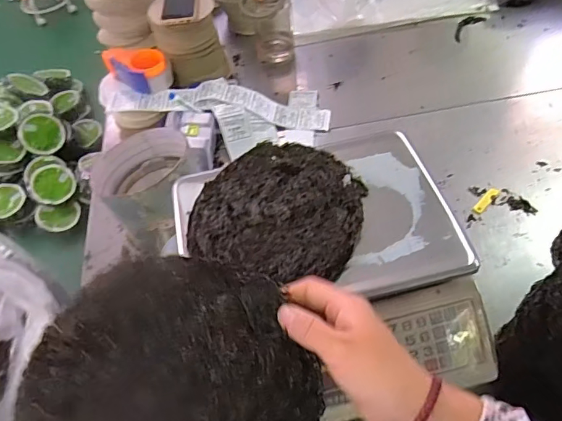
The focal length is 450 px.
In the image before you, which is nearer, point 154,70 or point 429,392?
point 429,392

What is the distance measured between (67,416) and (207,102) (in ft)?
2.90

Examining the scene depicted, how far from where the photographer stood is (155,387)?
29.8cm

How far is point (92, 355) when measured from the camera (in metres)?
0.28

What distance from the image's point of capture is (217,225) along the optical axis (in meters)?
0.53

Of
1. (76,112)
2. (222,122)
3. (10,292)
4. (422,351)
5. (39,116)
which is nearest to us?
(422,351)

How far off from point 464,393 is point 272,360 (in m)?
0.13

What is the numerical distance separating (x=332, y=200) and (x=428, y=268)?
134 millimetres

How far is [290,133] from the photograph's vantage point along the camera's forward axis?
3.559 ft

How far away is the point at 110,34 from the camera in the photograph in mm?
1163

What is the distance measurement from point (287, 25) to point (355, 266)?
940 millimetres

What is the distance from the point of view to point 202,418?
305mm

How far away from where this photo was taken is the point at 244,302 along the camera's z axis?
333 mm

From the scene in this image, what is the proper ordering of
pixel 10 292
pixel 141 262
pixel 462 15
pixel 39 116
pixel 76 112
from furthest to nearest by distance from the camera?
pixel 76 112 → pixel 39 116 → pixel 462 15 → pixel 10 292 → pixel 141 262

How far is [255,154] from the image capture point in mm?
597

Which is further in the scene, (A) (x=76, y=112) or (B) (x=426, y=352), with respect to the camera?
(A) (x=76, y=112)

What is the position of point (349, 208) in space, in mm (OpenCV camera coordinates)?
(81, -2, 534)

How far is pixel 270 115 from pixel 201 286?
0.83 metres

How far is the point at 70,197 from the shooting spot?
1.81 m

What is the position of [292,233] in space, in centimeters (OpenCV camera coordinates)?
(1.3, 2.7, 51.7)

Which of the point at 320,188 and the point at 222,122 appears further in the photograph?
the point at 222,122

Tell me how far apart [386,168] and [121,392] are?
0.42 meters

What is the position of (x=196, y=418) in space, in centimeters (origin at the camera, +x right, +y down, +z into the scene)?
(-5.7, 14.0, 30.3)
